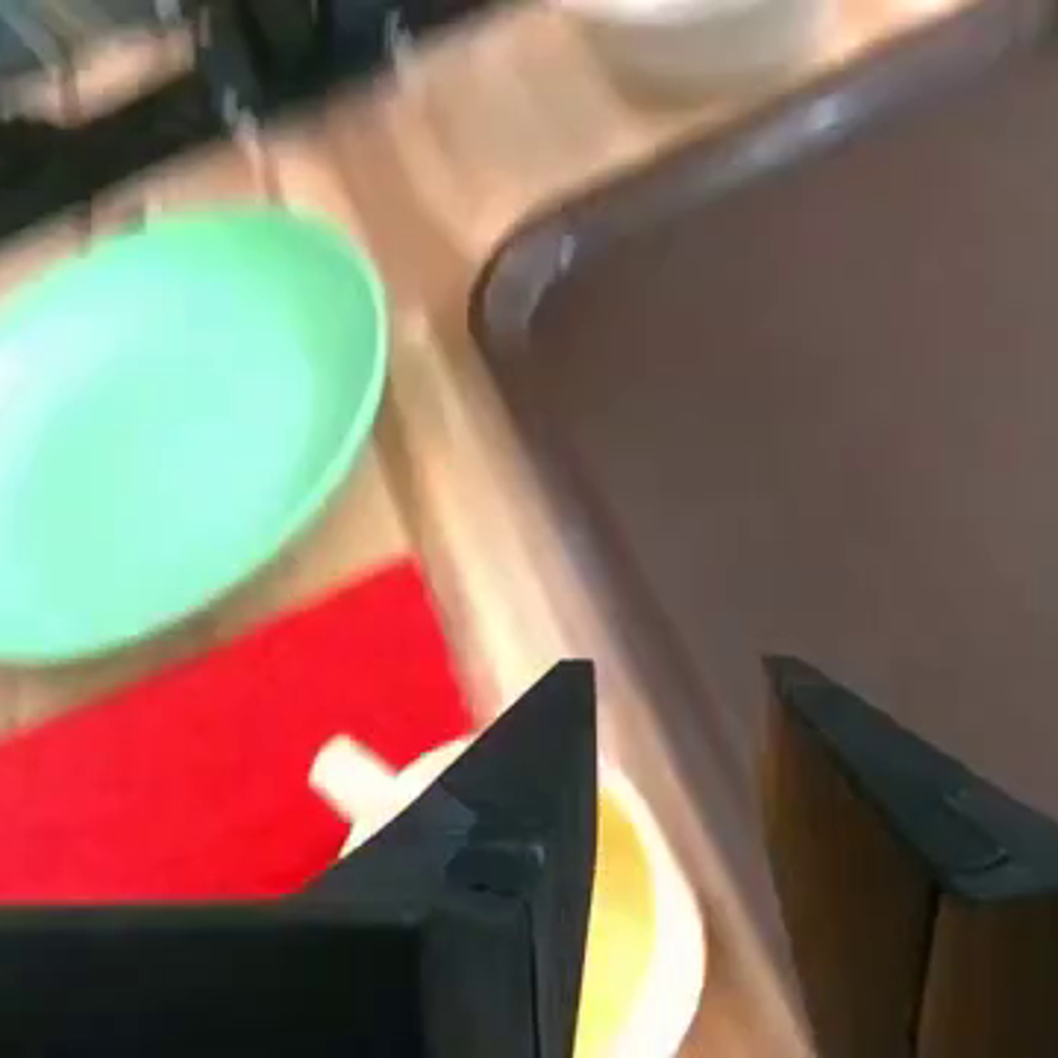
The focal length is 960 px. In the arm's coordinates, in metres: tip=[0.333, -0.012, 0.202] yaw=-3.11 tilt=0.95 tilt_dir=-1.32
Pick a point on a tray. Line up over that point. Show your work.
Tray: at (994, 371)
Going straight down, the gripper lands at: (829, 958)
Offset right in the picture ≈ 0.091 m
Offset up in the picture ≈ 0.205 m
Picture right, in the arm's axes = (cos(yaw), sin(yaw)) = (cos(-3.11), sin(-3.11)) = (-1.000, -0.032)
Picture up, in the arm's axes = (-sin(yaw), cos(yaw)) = (0.032, -1.000)
Move = offset right × picture right + offset up × picture up = 0.091 × (-1.000, -0.032) + 0.205 × (0.032, -1.000) = (-0.084, -0.208) m
Goal = tip + move = (0.333, -0.012) + (-0.084, -0.208) = (0.249, -0.220) m
Distance to move = √((-0.084)² + (-0.208)²) = 0.224 m
Lined up to begin with (within 0.02 m)? 0.224 ≥ 0.02, so no
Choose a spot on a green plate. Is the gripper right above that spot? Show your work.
Green plate: at (139, 421)
Going straight down, the gripper lands at: (829, 958)
Offset right in the picture ≈ -0.301 m
Offset up in the picture ≈ 0.257 m
Picture right, in the arm's axes = (cos(yaw), sin(yaw)) = (cos(-3.11), sin(-3.11)) = (-1.000, -0.032)
Picture up, in the arm's axes = (-sin(yaw), cos(yaw)) = (0.032, -1.000)
Move = offset right × picture right + offset up × picture up = -0.301 × (-1.000, -0.032) + 0.257 × (0.032, -1.000) = (0.309, -0.247) m
Goal = tip + move = (0.333, -0.012) + (0.309, -0.247) = (0.642, -0.259) m
Distance to move = √(0.309² + (-0.247)²) = 0.396 m
Lined up (within 0.02 m)? 0.396 ≥ 0.02, so no
